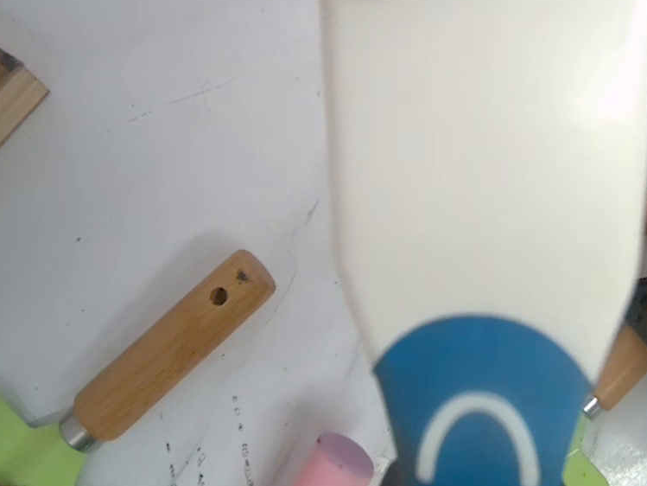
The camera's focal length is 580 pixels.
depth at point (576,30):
4.3 centimetres
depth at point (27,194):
28.4 centimetres
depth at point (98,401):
25.0 centimetres
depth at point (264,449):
26.9 centimetres
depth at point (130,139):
28.7 centimetres
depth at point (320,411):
27.1 centimetres
